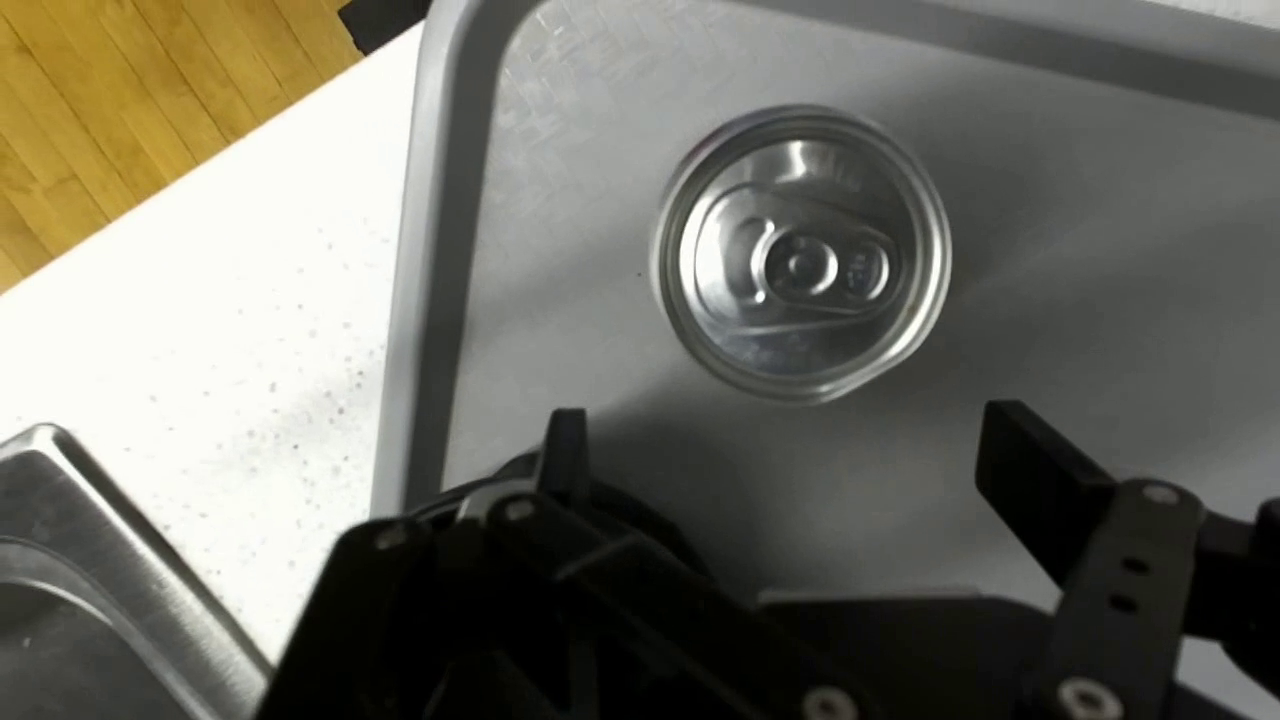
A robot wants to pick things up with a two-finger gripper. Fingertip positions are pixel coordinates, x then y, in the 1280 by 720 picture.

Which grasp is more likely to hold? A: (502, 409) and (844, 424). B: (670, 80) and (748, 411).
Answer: B

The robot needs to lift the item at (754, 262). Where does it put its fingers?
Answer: [[655, 358], [912, 112]]

